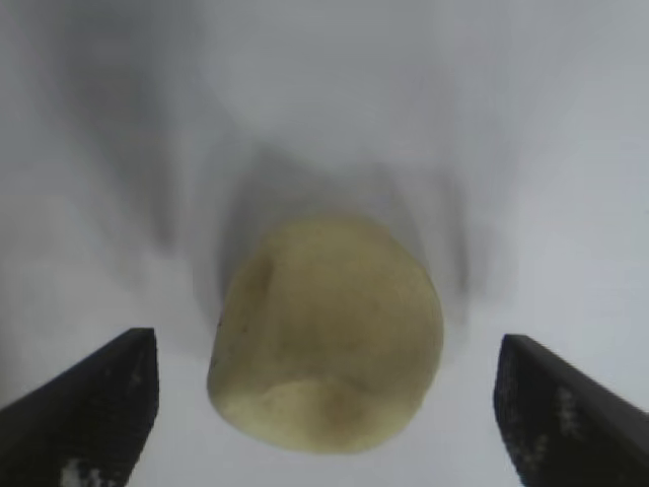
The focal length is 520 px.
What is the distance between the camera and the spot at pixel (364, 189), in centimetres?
15 cm.

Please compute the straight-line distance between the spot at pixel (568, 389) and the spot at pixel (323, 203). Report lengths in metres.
0.08 m.

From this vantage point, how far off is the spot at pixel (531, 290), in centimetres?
15 cm.

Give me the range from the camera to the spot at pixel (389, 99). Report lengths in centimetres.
14 cm.

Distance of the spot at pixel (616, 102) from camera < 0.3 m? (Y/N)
Y.

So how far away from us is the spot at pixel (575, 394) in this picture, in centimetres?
9 cm.

